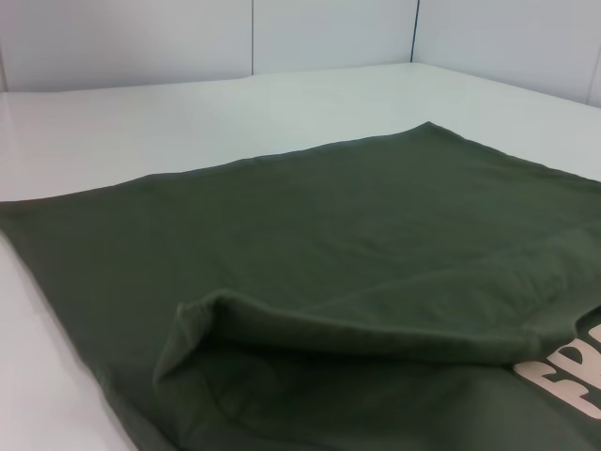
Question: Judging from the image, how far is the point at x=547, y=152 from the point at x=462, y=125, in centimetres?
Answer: 12.5cm

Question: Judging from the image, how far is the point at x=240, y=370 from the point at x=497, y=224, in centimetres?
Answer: 28.4cm

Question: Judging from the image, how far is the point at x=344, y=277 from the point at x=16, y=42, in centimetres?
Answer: 65.2cm

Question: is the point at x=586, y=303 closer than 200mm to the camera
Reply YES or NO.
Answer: NO

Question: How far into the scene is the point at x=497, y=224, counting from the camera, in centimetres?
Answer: 48.1cm

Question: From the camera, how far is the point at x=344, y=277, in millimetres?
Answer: 393mm

